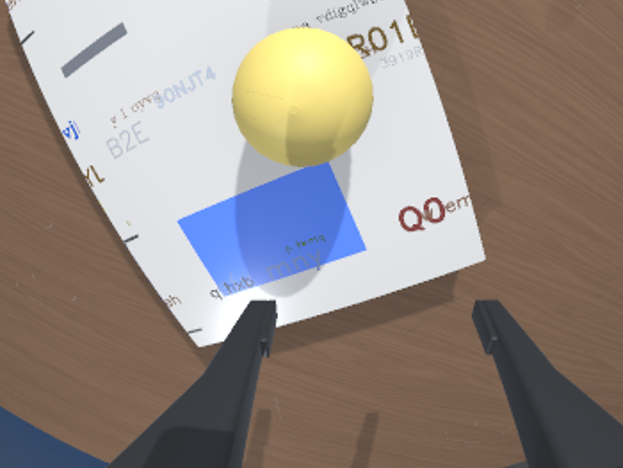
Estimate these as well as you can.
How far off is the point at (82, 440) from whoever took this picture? 293 millimeters.
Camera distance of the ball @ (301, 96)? 89 millimeters.
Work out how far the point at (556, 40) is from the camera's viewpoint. 122 millimeters.
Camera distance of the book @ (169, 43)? 121 millimeters.
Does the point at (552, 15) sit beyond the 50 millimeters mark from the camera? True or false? True.
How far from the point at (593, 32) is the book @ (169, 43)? 163 millimeters.
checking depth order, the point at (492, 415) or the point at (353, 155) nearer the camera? The point at (353, 155).
